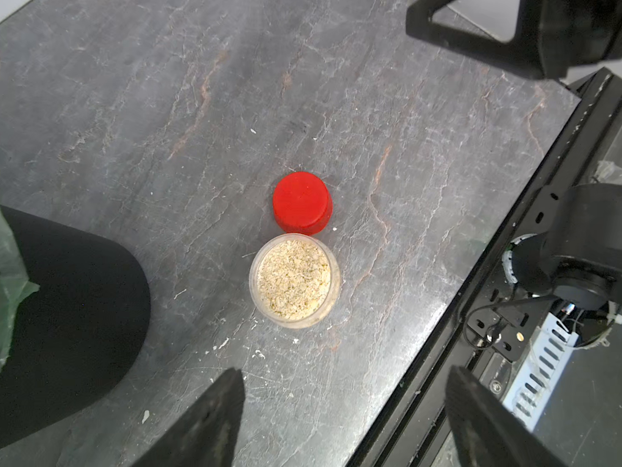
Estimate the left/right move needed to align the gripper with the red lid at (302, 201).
About 1.9 inches to the left.
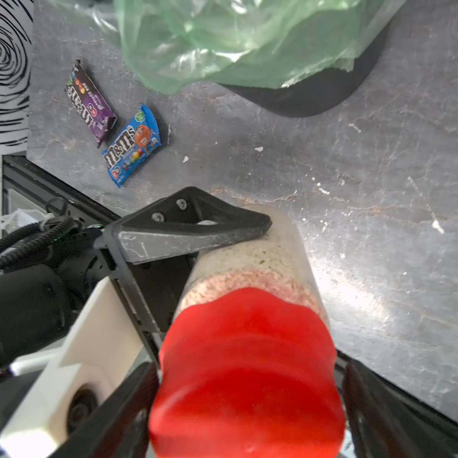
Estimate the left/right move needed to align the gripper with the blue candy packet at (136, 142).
About 7.1 inches to the left.
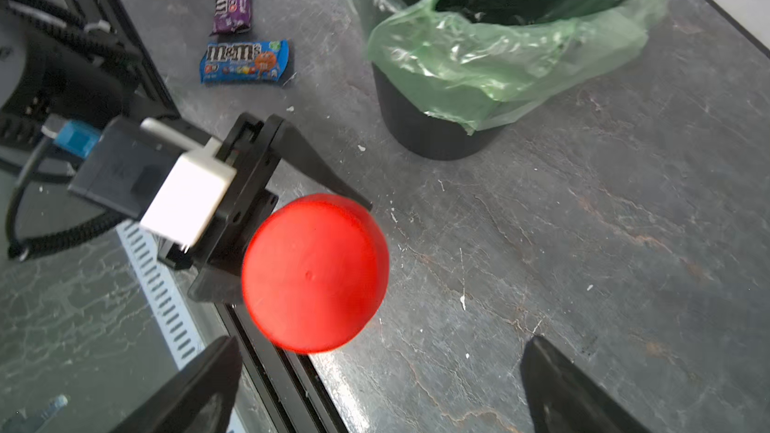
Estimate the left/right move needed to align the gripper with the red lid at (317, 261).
About 1.2 inches to the left.
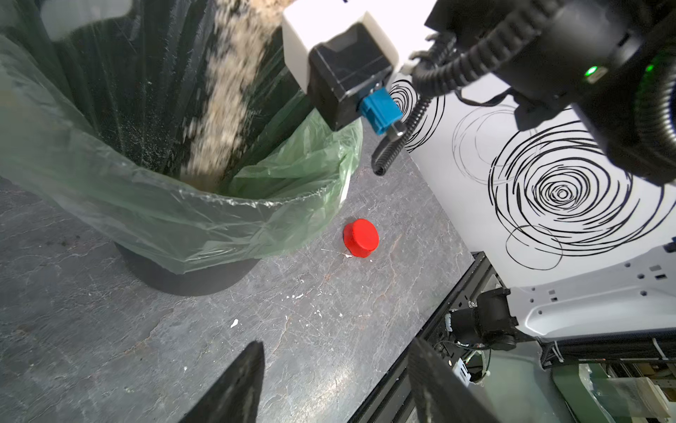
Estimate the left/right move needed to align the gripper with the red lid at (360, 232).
About 1.9 inches to the right.
